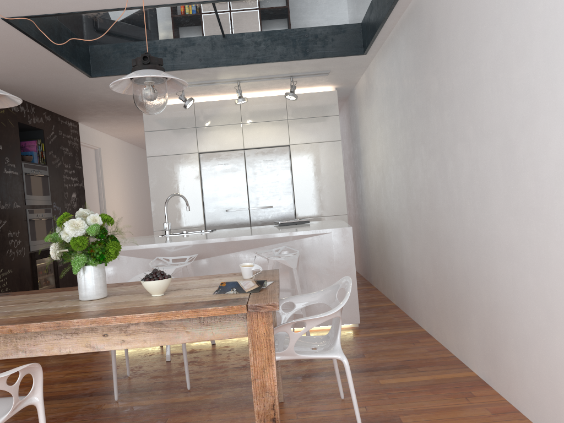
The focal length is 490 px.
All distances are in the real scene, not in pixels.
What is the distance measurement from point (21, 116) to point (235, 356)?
12.1ft

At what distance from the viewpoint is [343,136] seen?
24.6ft

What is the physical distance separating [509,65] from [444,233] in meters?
1.34

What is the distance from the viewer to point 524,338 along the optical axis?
7.52ft

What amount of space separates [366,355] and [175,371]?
1353 mm

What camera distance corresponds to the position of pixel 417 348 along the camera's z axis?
349 cm

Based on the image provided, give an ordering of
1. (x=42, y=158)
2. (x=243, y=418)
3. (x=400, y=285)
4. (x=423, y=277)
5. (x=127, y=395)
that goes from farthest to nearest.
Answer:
(x=42, y=158)
(x=400, y=285)
(x=423, y=277)
(x=127, y=395)
(x=243, y=418)

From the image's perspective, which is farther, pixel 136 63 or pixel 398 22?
pixel 398 22

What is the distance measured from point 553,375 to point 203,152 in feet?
15.4

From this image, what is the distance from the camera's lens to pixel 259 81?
5.35 metres

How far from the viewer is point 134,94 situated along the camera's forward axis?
2340mm

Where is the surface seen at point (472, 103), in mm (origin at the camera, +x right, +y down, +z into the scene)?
(1032, -584, 2649)

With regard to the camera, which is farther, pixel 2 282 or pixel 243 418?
pixel 2 282

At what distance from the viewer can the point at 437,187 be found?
3.34m

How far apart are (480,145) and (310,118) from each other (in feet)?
11.7

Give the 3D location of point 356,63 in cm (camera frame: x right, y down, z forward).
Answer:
(78, -155, 508)

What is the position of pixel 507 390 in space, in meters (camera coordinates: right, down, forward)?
(1.16, 0.92, 2.52)

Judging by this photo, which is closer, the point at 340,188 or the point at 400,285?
the point at 400,285

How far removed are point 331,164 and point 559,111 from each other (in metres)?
4.18

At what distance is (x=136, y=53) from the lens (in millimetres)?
4752

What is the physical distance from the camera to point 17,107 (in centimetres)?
529

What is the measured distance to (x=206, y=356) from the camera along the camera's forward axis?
373cm

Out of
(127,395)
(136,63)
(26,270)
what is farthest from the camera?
(26,270)
